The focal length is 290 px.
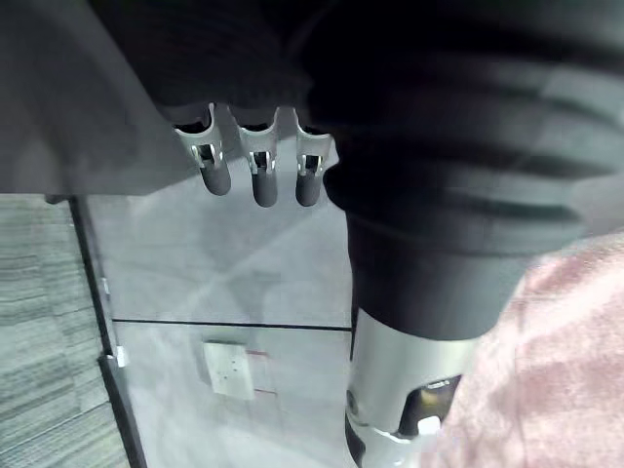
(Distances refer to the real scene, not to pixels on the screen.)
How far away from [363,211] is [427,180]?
13 mm

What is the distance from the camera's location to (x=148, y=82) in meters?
0.071

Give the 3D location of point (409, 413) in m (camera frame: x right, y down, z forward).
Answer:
(0.025, 0.048, 0.082)

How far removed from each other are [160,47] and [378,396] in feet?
0.333

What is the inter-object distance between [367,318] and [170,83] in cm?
7.6

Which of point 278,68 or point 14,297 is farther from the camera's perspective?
point 14,297

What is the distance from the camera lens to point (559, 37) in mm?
39

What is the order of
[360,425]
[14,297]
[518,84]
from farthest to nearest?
[14,297], [360,425], [518,84]

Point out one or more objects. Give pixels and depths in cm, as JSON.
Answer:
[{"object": "pink towel", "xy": [547, 370], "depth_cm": 19.4}]

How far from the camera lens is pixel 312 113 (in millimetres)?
66

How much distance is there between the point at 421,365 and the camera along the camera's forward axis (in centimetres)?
7.3

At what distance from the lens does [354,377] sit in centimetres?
9.4

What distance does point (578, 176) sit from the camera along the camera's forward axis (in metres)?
0.052

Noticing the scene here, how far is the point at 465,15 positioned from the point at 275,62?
0.036 meters

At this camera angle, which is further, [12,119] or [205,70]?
[12,119]

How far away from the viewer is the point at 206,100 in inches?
3.06

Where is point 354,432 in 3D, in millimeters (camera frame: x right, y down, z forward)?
(13, 67, 103)

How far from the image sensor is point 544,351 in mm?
193
